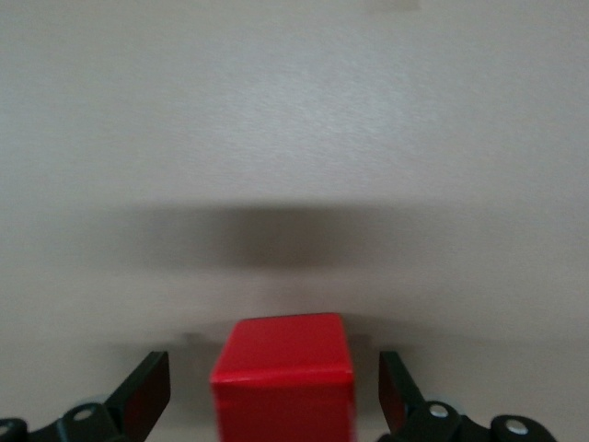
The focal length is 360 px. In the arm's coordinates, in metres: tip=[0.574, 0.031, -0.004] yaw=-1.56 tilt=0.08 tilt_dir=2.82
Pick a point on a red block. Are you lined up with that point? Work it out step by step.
Red block: at (283, 378)
Spot straight below the gripper: (274, 359)
Error right in the picture ≈ 0.007 m
Error up in the picture ≈ 0.019 m, ignoring height (the point only appears below the landing spot because of the viewpoint)
Picture right, in the arm's axes = (cos(yaw), sin(yaw)) = (cos(-1.56), sin(-1.56)) = (0.011, -1.000)
Picture up, in the arm's axes = (-sin(yaw), cos(yaw)) = (1.000, 0.011)
Move = error right · picture right + error up · picture up = 0.007 · (0.011, -1.000) + 0.019 · (1.000, 0.011) = (0.019, -0.007) m
Goal = tip + move = (0.574, 0.031) + (0.019, -0.007) = (0.593, 0.024) m
Distance to move = √(0.019² + (-0.007)²) = 0.02025 m
Lined up (within 0.02 m)? 0.02025 ≥ 0.02, so no
